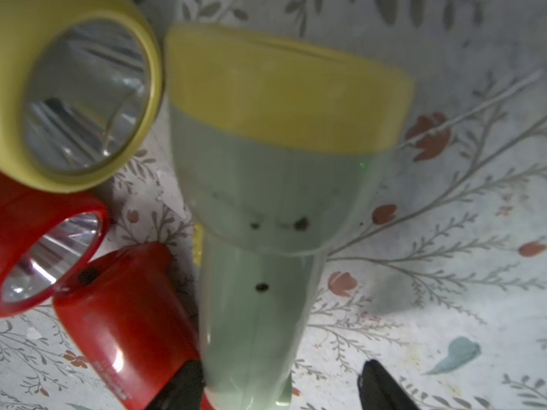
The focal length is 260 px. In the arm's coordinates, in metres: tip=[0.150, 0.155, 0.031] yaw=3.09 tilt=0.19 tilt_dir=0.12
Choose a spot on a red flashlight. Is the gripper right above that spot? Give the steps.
Red flashlight: at (9, 237)
Going straight down, the gripper lands at: (287, 375)
Gap right in the image ≈ -0.076 m
Gap up in the image ≈ 0.053 m
Image right, in the arm's axes = (cos(yaw), sin(yaw)) = (cos(3.09), sin(3.09)) = (-0.999, 0.052)
Image up, in the arm's axes = (-sin(yaw), cos(yaw)) = (-0.052, -0.999)
Move = gap right × image right + gap up × image up = -0.076 × (-0.999, 0.052) + 0.053 × (-0.052, -0.999) = (0.073, -0.057) m
Goal = tip + move = (0.150, 0.155) + (0.073, -0.057) = (0.223, 0.098) m
Length of the move = √(0.073² + (-0.057)²) = 0.093 m
Lined up (within 0.02 m)? 0.093 ≥ 0.02, so no
